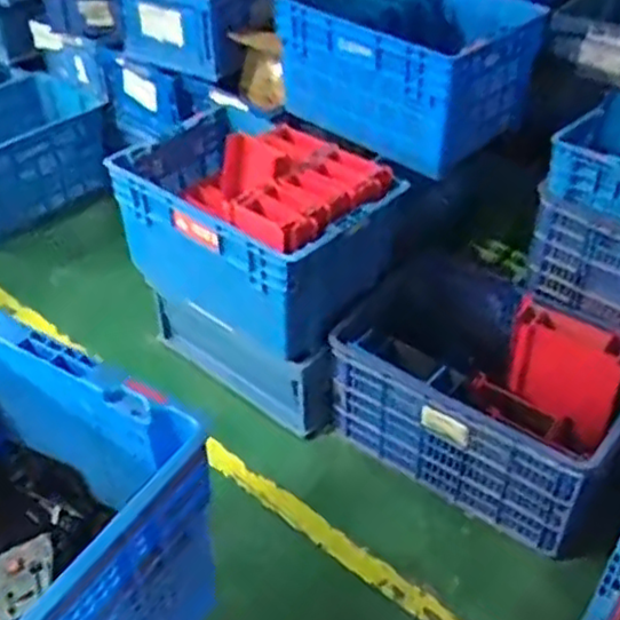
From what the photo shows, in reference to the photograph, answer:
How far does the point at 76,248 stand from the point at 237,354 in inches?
28.92

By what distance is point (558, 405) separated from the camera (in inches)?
72.07

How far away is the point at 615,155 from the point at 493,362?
0.620 m

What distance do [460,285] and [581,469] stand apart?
2.104 feet

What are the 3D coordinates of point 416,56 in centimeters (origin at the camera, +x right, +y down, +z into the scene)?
(21.7, -51.4, 156.0)

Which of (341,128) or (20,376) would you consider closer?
(20,376)

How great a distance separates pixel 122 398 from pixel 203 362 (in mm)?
1225

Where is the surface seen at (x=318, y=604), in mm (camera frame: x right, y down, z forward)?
(17, 590, 1559)

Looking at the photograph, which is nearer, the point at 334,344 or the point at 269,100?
the point at 334,344

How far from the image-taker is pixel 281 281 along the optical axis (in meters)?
1.507

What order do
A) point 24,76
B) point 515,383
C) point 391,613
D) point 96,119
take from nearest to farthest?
1. point 391,613
2. point 515,383
3. point 96,119
4. point 24,76

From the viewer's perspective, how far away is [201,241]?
5.341 feet

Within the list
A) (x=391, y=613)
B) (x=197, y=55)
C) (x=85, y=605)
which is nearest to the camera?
(x=85, y=605)

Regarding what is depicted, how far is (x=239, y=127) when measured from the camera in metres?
1.765

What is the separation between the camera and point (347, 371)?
1648 millimetres

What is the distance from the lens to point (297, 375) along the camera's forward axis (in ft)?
5.557

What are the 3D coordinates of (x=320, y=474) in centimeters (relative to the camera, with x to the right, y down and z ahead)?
(2.7, 40.3, 190.7)

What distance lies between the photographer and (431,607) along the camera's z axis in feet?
4.975

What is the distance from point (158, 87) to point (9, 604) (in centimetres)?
171.7

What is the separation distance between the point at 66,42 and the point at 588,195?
1.655 m

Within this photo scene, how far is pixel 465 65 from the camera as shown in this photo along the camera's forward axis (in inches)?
62.39

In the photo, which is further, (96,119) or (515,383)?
(96,119)

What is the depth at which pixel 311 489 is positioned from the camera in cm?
193.7
